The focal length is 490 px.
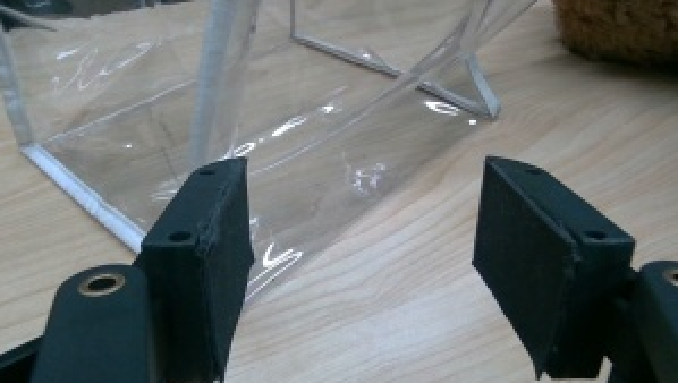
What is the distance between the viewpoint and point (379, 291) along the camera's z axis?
240mm

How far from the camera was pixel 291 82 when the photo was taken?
397mm

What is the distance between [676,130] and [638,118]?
26 millimetres

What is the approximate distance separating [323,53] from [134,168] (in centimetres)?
20.4

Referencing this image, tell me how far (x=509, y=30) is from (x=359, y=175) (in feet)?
0.920

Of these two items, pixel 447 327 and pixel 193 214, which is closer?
pixel 193 214

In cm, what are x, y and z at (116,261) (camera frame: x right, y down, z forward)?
(-11.3, 3.6, 24.8)

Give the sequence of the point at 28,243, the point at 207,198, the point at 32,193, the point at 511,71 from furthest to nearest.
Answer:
the point at 511,71 > the point at 32,193 > the point at 28,243 > the point at 207,198

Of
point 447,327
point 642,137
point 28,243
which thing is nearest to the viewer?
point 447,327

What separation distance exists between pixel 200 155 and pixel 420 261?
0.127 metres

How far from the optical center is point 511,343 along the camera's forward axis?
22.0cm

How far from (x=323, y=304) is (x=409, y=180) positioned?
0.355ft

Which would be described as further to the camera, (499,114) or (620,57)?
(620,57)

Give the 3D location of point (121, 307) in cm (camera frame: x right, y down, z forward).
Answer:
(-3.1, 1.7, 7.0)

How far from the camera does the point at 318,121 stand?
0.354m

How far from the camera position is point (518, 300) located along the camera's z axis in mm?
95

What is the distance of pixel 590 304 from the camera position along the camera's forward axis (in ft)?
0.261

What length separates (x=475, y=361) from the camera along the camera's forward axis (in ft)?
0.697

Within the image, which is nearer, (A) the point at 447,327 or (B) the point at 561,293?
(B) the point at 561,293

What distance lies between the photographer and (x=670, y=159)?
33.3 centimetres

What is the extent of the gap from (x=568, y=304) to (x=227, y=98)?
146mm

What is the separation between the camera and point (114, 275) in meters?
0.077

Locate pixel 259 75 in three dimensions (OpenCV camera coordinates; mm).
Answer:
(-64, -94, 404)
